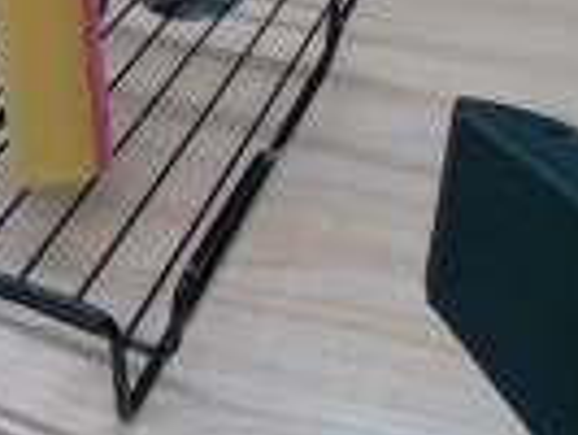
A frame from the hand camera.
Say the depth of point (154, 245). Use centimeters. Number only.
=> 31.8
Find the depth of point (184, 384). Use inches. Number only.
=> 11.0
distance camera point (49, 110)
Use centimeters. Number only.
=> 26.5
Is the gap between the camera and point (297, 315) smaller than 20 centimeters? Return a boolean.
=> False
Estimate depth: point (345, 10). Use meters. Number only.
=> 0.410
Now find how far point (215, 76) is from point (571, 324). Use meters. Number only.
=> 0.312
